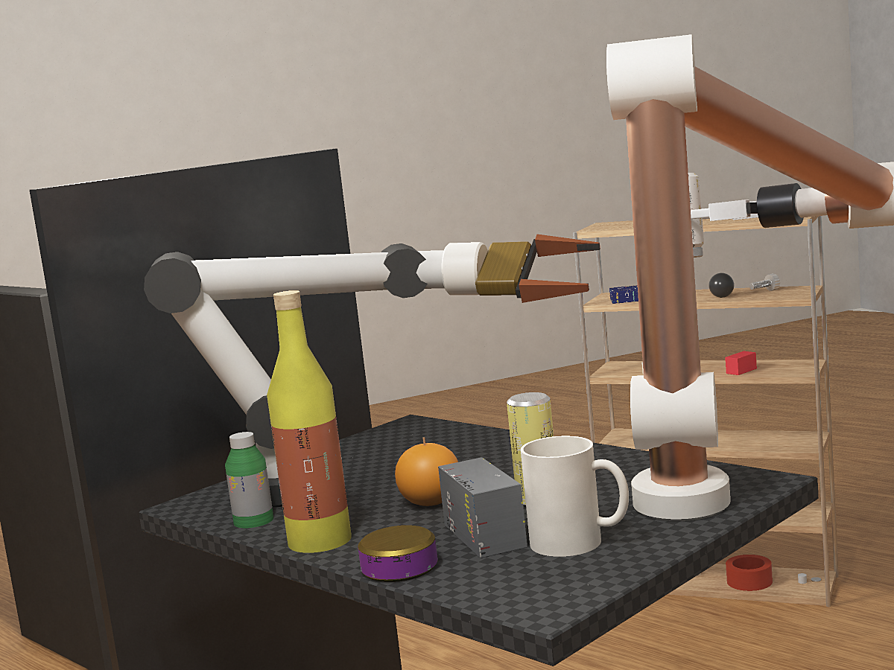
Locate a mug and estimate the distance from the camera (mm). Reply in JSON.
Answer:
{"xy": [566, 495], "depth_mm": 1281}

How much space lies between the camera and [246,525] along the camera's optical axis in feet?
4.907

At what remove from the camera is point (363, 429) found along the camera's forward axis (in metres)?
2.043

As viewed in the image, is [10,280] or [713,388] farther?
[10,280]

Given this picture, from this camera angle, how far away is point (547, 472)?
1.279 m

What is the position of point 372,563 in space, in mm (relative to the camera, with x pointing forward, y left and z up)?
(1276, 80, -244)

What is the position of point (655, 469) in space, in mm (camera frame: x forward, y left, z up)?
(1386, -243, -156)

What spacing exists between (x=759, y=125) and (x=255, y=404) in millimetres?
716

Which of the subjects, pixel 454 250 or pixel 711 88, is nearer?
pixel 711 88

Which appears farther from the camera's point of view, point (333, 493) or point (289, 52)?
point (289, 52)

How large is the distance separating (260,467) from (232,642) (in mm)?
507

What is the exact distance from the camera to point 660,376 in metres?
1.357

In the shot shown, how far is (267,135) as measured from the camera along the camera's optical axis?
15.558ft

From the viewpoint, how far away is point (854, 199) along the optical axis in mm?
1575

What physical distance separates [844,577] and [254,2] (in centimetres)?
310.0

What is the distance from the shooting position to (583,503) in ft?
4.230

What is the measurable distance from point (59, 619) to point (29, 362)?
64.6cm

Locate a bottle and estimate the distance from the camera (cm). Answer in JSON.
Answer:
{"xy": [248, 482], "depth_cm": 148.5}

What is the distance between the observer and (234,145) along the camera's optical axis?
4701 millimetres
